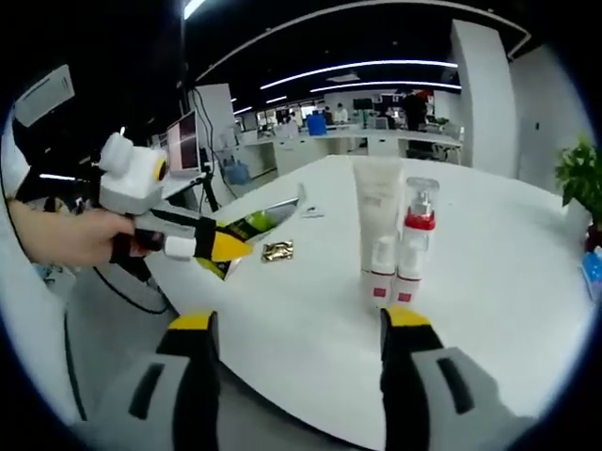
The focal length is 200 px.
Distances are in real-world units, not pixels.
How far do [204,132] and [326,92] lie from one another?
3449mm

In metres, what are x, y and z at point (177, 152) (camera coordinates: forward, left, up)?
(0.678, 0.516, 0.303)

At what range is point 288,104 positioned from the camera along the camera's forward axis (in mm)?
4715

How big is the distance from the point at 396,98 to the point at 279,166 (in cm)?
322.1

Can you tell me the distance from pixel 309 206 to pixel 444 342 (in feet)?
1.55

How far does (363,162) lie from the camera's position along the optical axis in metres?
0.20

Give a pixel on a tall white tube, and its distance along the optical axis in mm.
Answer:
(376,211), 217 mm

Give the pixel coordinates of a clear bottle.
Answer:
(417,235)

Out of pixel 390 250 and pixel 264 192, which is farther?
pixel 264 192

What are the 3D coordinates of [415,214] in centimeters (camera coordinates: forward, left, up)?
(19.1, -12.7, 1.1)

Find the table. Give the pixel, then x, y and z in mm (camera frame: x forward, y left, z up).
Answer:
(301,329), at (234, -2, -138)

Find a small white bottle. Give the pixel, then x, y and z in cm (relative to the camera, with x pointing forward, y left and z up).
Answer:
(381, 272), at (19.2, -8.6, -5.1)

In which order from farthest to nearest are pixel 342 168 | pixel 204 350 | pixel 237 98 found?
pixel 237 98 → pixel 342 168 → pixel 204 350

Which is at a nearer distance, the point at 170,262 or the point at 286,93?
the point at 170,262

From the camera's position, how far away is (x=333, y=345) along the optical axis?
0.673 ft

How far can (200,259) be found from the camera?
0.20 m

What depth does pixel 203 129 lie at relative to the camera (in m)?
3.26

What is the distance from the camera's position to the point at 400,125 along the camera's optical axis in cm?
332.9

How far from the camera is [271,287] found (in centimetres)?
31.2

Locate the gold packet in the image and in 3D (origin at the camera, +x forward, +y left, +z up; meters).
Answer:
(277, 250), at (0.399, 0.044, -0.053)

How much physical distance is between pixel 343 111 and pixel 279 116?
1743 mm

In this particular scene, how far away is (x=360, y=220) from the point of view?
24.0 cm
